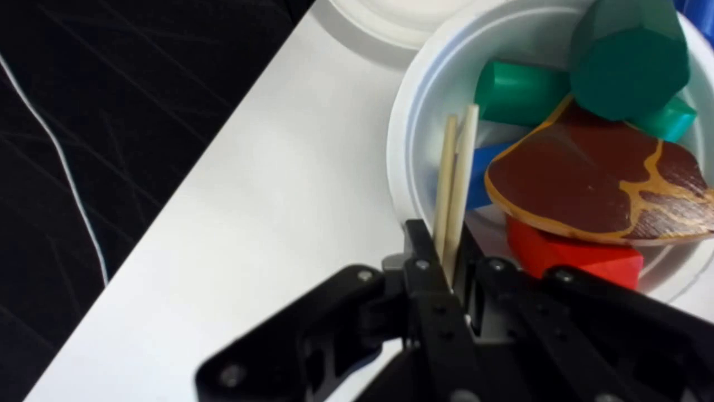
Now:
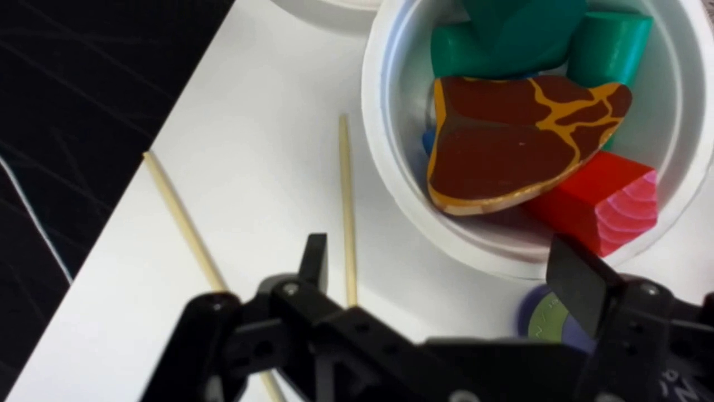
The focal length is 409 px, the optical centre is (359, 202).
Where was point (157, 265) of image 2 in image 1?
[194, 264]
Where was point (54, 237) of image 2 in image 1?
[91, 214]
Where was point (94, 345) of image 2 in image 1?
[129, 330]
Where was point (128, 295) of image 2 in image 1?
[165, 288]
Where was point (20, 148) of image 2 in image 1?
[71, 127]
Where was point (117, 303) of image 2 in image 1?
[154, 294]
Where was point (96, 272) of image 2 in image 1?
[139, 264]
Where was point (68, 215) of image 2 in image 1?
[107, 195]
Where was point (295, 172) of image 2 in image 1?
[330, 192]
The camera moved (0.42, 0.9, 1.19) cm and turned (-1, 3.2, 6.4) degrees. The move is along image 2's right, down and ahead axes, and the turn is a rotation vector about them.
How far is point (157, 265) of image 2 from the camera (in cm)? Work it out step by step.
Same point in image 1: (194, 264)
Lens distortion: small
With the camera's turn undone = (194, 264) rotated by (1, -3.2, -6.4) degrees = (175, 278)
Parallax in x = 175 - 157 = 18 px
Pixels from centre = 175 - 359 = -184 px
Depth = (focal length * move right - pixels from centre * move ahead) / parallax = (409 * 0.42 - (-184) * 1.19) / 18 = (171.78 - (-218.96)) / 18 = 390.74 / 18 = 21.7 cm
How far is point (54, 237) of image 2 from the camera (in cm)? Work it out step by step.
Same point in image 1: (91, 214)
Lens distortion: small
With the camera's turn undone = (91, 214) rotated by (1, -3.2, -6.4) degrees = (60, 239)
Parallax in x = 60 - 54 = 6 px, too small to triangulate
Depth ≈ 91.7 cm
